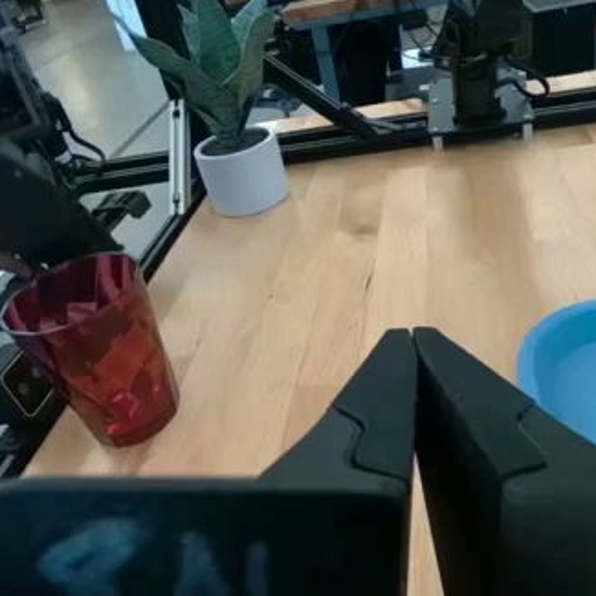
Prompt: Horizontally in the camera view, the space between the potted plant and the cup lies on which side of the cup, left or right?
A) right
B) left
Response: A) right

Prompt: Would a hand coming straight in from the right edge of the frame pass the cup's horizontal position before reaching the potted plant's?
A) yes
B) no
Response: B) no

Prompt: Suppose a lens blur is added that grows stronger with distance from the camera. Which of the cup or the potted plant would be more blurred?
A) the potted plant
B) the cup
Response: A) the potted plant

